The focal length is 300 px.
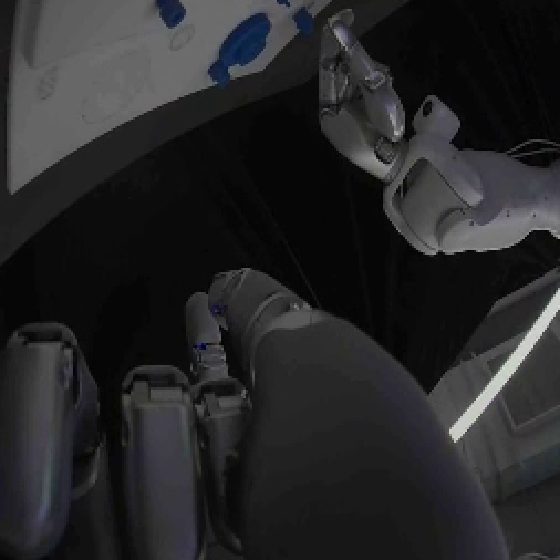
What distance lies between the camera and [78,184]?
11.18 inches

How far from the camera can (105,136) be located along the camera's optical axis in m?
0.26

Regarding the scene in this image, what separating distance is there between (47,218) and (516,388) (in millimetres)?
2842

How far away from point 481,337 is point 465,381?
443 millimetres

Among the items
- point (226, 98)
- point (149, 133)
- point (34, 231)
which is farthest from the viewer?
point (226, 98)

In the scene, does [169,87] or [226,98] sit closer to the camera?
[169,87]

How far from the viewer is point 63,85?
0.15m

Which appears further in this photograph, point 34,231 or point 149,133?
point 149,133

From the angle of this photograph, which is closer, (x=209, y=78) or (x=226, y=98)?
(x=209, y=78)

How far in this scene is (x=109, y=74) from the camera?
18.6 centimetres

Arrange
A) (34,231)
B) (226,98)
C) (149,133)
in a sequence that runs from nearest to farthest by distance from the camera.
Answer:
1. (34,231)
2. (149,133)
3. (226,98)

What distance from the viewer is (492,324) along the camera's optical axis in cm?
234.2

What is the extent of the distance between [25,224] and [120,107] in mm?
131

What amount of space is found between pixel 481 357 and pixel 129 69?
2728mm

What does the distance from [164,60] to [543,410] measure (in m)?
2.80

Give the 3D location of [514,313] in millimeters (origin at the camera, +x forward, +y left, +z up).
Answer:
(2324, -2240, -148)

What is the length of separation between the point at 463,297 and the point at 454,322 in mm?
98

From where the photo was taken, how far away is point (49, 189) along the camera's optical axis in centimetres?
23.5

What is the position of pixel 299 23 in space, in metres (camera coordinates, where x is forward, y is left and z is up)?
(0.338, -0.024, 0.264)

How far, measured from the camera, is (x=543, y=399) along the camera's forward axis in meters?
1.75

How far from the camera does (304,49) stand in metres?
0.51

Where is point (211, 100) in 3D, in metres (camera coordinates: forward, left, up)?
(0.416, 0.099, 0.216)

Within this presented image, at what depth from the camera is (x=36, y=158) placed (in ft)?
0.58
